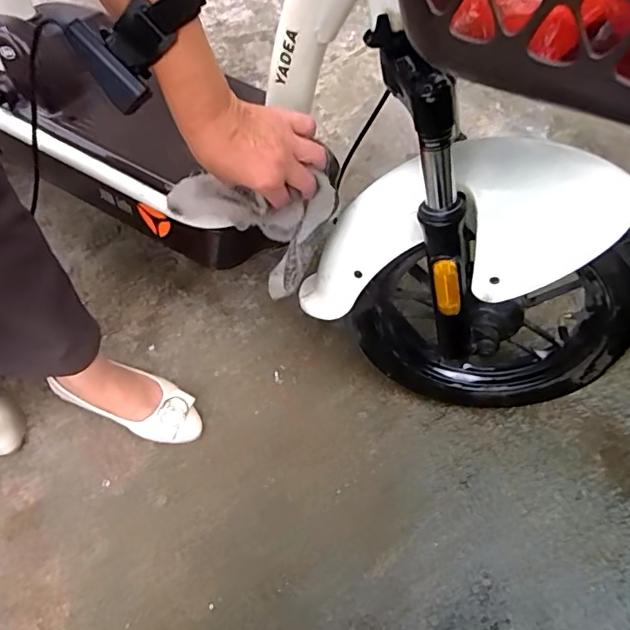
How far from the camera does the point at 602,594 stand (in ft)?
2.12

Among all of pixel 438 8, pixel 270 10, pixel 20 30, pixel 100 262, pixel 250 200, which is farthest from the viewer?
pixel 270 10

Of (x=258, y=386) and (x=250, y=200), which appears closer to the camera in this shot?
(x=250, y=200)

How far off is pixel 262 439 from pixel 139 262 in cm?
39.6

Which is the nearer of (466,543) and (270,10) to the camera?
(466,543)

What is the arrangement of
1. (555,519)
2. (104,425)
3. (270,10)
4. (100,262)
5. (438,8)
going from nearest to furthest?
(438,8)
(555,519)
(104,425)
(100,262)
(270,10)

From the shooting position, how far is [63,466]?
756mm

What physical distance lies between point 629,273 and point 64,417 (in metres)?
0.80

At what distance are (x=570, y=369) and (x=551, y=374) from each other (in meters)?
0.03

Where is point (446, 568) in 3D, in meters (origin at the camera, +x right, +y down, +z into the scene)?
(0.172, 0.332, 0.669)

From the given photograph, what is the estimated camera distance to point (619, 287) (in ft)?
1.81

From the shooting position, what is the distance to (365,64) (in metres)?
1.11

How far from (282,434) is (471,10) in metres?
0.61

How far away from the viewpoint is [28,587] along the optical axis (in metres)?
0.68

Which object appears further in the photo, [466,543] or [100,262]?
[100,262]

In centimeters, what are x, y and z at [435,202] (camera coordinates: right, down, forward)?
(11.1, -10.4, 47.0)

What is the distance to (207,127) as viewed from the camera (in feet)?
1.38

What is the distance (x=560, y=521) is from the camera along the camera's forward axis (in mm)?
689

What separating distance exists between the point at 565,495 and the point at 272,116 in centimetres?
62.5

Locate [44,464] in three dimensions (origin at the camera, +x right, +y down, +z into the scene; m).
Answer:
(-0.404, 0.224, 0.762)

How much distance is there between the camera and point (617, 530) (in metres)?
0.68

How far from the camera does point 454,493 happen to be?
71.1 centimetres

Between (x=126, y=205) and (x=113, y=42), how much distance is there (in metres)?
0.32
